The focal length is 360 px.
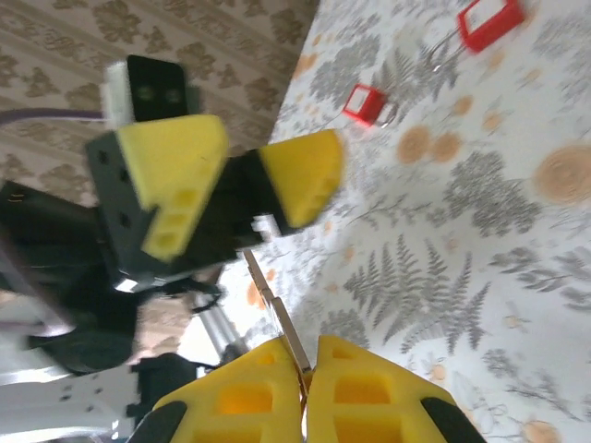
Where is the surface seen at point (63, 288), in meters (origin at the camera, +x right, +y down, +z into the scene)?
(-0.154, 0.044, 0.234)

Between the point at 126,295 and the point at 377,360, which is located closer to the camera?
the point at 377,360

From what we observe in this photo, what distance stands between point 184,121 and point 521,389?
24.8 centimetres

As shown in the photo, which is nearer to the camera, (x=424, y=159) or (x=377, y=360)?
(x=377, y=360)

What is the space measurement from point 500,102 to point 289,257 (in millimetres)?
309

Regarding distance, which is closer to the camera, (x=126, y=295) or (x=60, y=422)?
(x=126, y=295)

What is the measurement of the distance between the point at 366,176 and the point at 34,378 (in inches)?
13.89

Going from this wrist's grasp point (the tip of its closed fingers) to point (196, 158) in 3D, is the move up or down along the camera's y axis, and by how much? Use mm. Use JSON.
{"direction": "up", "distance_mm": 58}

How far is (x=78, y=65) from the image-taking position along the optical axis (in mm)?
576

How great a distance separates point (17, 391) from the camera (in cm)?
34.4

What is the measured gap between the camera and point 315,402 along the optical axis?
0.207 ft

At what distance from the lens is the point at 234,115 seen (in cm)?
70.7

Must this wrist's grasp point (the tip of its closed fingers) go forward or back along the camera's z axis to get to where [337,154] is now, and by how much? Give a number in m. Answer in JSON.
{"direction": "forward", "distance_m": 0.105}

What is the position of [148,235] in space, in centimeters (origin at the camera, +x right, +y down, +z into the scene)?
(-5.7, 0.6, 13.7)

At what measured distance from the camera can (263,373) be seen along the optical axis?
7.3 centimetres

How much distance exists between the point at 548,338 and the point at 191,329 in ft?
2.168

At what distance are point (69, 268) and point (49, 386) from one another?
21.9 cm

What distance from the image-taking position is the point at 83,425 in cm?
34.9

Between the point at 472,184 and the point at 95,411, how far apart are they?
16.38 inches

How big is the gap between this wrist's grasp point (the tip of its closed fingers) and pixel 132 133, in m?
0.098

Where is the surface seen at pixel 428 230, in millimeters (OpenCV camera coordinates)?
(114, 8, 314)

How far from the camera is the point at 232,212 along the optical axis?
0.720ft

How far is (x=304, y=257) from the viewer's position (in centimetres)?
46.6

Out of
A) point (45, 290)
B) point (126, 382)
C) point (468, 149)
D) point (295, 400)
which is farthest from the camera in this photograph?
point (126, 382)

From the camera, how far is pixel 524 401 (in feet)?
0.719

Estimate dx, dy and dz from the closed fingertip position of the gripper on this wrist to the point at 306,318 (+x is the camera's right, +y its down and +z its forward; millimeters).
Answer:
(8, 80, 334)

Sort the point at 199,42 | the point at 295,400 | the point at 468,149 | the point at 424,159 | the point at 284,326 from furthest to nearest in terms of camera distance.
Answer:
the point at 199,42
the point at 424,159
the point at 468,149
the point at 284,326
the point at 295,400
